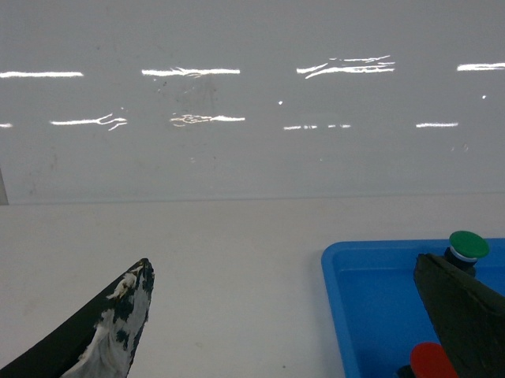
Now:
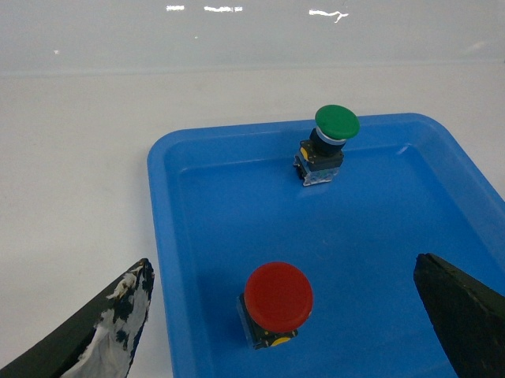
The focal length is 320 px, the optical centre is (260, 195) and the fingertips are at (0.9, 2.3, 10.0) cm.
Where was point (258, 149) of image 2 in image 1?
[399, 260]
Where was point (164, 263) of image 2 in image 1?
[341, 337]
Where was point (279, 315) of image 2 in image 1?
out of view
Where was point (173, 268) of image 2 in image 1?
[348, 342]
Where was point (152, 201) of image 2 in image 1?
[327, 290]
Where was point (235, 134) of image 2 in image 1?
[382, 247]
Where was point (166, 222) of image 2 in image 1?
[338, 307]
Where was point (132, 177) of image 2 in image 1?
[306, 272]
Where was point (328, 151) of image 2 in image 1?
[462, 266]
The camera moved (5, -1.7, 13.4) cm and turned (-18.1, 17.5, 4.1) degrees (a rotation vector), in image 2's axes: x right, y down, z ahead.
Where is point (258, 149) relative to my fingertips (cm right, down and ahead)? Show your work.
Same point in image 1: (399, 260)
Lens distortion: small
With the camera's turn undone = (399, 260) rotated by (18.1, -17.5, -4.1) degrees = (293, 150)
Shift in x = 293 - 258 = 35 px
Pixels from centre = 293 - 260 = 33 px
Depth = (focal length × move right - pixels from centre × move ahead) / shift = (320 × 5 - 33 × 13.4) / 35 = (1600 - 442.2) / 35 = 1157.8 / 35 = 33.1 cm
Right of the camera = (x - centre x) × depth / focal length = (258 - 260) × 33.1 / 320 = -0.2 cm
Down from the camera = (y - centre y) × depth / focal length = (149 - 195) × 33.1 / 320 = -4.8 cm
Offset = (right, down, depth) - fingertips = (-0.2, -4.8, 33.1) - (0.9, 2.3, 10.0) = (-1.1, -7.1, 23.1) cm
Would the fingertips close on that exact spot? no
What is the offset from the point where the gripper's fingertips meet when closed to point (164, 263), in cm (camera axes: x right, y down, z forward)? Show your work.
Same point in image 1: (341, 337)
Lens distortion: small
With the camera's turn undone = (341, 337) rotated by (18.1, -17.5, -4.1) degrees = (244, 223)
Shift in x = 244 - 164 = 80 px
Pixels from centre = 244 - 260 = -16 px
Depth = (focal length × move right - pixels from centre × move ahead) / shift = (320 × 5 - (-16) × 13.4) / 80 = (1600 - (-214.4)) / 80 = 1814.4 / 80 = 22.7 cm
Right of the camera = (x - centre x) × depth / focal length = (164 - 260) × 22.7 / 320 = -6.8 cm
Down from the camera = (y - centre y) × depth / focal length = (263 - 195) × 22.7 / 320 = 4.8 cm
Offset = (right, down, depth) - fingertips = (-6.8, 4.8, 22.7) - (0.9, 2.3, 10.0) = (-7.7, 2.5, 12.7) cm
Would the fingertips close on that exact spot? no
